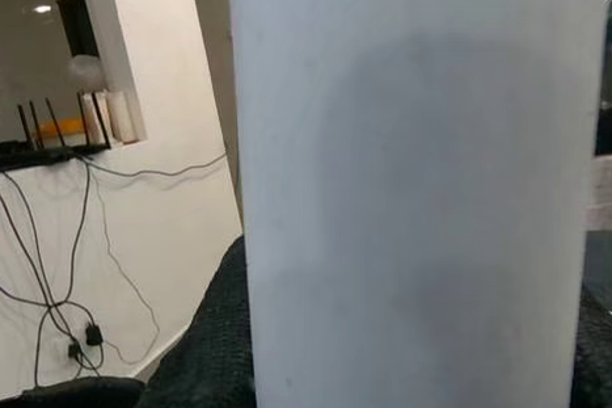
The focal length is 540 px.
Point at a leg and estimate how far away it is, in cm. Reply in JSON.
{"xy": [420, 214], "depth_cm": 5.6}
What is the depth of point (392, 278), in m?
0.06
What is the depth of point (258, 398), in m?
0.06
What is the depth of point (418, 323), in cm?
5.7
